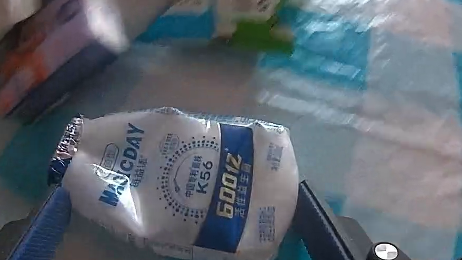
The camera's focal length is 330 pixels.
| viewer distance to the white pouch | 0.102 m |
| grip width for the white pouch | 0.050 m |
